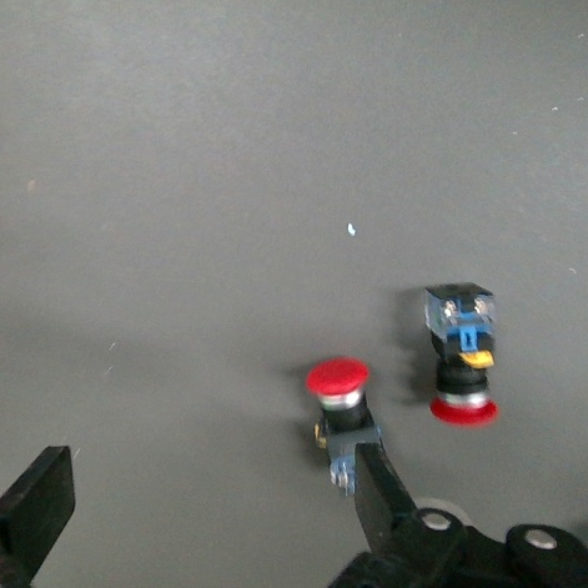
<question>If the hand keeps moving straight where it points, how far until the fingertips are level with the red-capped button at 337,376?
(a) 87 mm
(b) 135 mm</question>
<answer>b</answer>
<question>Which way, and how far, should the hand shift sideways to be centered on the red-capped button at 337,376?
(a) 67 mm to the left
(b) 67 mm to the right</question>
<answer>b</answer>
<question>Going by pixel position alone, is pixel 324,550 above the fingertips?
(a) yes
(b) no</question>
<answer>b</answer>
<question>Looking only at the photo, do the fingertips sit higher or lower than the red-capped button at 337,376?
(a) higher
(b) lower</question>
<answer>b</answer>
